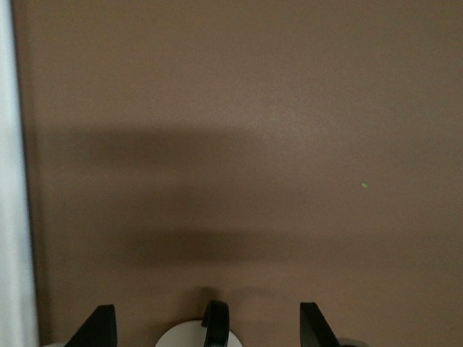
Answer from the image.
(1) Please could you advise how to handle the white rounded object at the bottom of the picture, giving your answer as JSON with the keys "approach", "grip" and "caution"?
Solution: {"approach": "Move in slowly and get a clearer view first, as only part of it is visible", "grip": "If it proves to be a loose object, hold it gently by its edge", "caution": "It may be part of the gripper or fixed in place, so please don't pull on it until that is checked"}
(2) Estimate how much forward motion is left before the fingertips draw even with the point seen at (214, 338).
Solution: Approx. 47 mm.
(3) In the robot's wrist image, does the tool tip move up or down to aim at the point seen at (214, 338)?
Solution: Looks like down.
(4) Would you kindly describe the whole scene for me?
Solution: The view is mostly filled by a plain brown surface with soft, darker shadowy bands across it. A pale strip borders one side, and dark finger-like shapes and a white rounded object show at the bottom. There is also a tiny greenish speck on the brown surface.
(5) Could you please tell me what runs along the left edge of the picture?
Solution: It is a pale, whitish-blue vertical strip, though I can't tell exactly what it belongs to.
